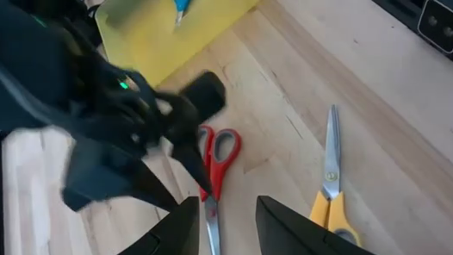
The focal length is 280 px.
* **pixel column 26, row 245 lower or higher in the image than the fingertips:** lower
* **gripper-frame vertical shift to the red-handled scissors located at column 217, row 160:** 7 centimeters down
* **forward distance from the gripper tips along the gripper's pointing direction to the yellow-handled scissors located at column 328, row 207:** 15 centimeters
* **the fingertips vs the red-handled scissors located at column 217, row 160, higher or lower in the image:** lower
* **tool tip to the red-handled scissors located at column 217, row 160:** 25 centimeters
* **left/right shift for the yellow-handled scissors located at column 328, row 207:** 11 centimeters right
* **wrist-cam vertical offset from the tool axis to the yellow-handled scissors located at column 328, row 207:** 9 centimeters down
